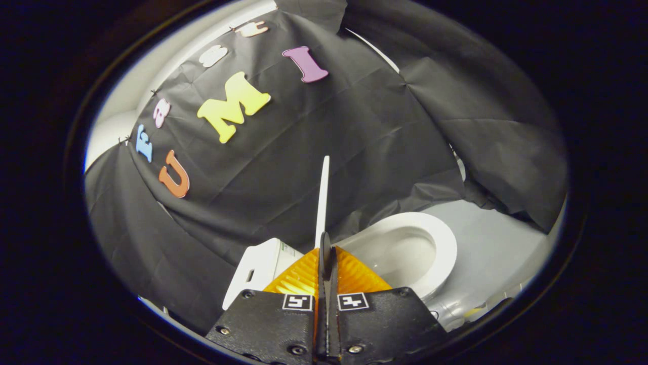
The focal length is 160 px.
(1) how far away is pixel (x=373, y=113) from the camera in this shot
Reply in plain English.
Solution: Somewhere near 804mm.
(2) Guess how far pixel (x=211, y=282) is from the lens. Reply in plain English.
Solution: Approximately 859mm.
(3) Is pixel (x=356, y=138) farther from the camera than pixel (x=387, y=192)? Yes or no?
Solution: No.
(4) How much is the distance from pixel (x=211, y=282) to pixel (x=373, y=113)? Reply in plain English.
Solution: About 1912mm apart.
